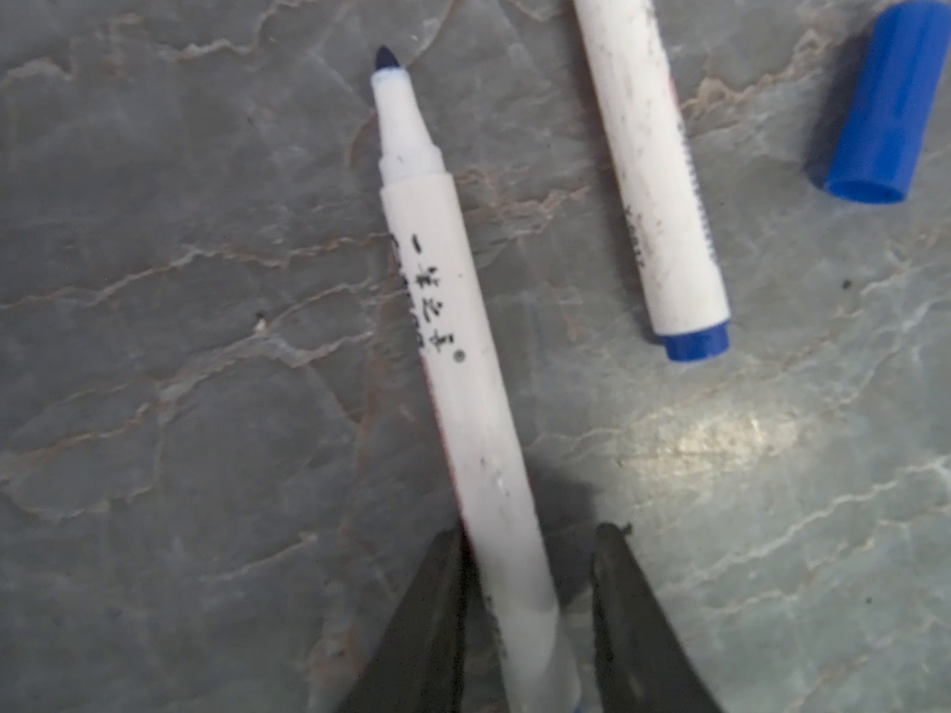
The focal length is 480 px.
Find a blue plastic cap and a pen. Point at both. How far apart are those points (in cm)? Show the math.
Blue plastic cap: pixel (698, 345), depth ≈ 8.7 cm
Pen: pixel (483, 450), depth ≈ 8.4 cm
Difference in the image plane ≈ 4.3 cm
Depth difference = 8.7 − 8.4 = 0.3 cm
Total distance = √(difference in the image plane² + depth difference²) = √(4.3² + 0.3²) = 4.3 cm
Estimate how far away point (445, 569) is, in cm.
7.9
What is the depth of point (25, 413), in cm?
9.2
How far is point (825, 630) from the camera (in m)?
0.103
